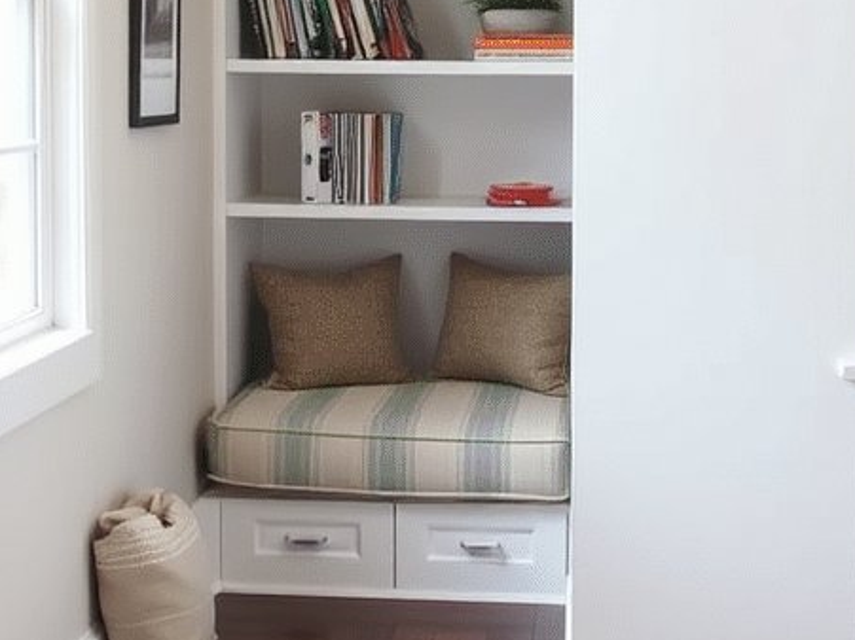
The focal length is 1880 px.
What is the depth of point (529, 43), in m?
4.34
